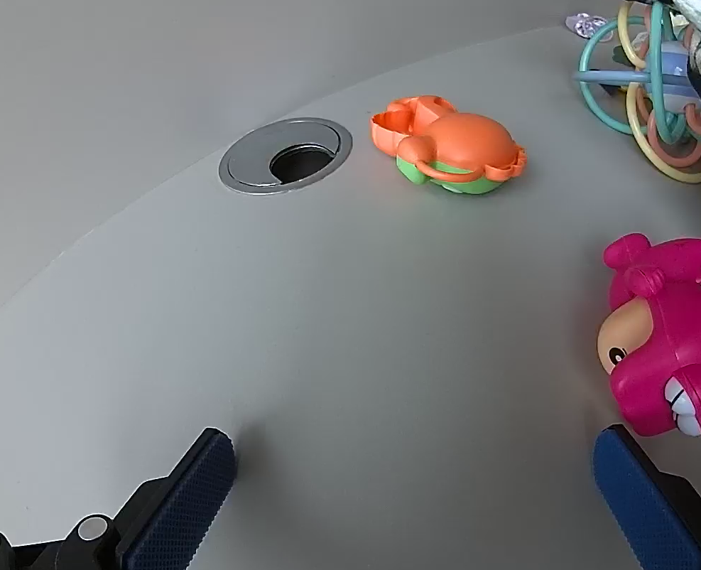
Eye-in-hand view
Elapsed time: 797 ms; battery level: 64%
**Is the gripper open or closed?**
It is open.

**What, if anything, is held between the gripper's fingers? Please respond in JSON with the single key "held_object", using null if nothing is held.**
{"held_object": null}

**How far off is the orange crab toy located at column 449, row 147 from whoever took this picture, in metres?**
0.177 m

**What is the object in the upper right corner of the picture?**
It is a toy made of looping, multicoloured tubes around a central body.

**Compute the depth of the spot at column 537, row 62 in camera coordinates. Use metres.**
0.303 m

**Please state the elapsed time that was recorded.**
The recorded elapsed time is 797 ms.

